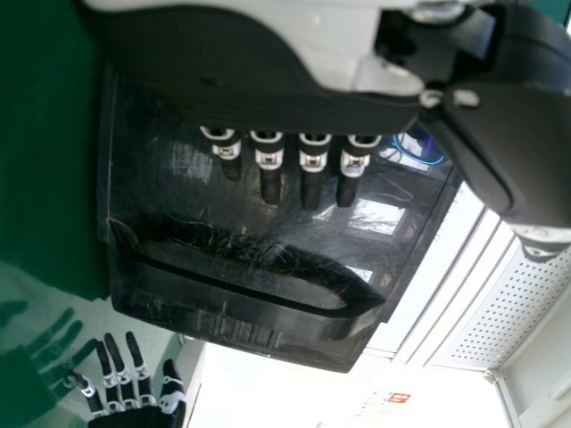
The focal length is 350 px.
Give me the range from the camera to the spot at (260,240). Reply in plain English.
That's 24.8 cm.

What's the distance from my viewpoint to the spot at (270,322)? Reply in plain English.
25.0 cm.

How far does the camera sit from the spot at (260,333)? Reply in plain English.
Roughly 31.0 cm.

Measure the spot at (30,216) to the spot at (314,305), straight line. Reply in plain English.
My estimate is 21.0 cm.

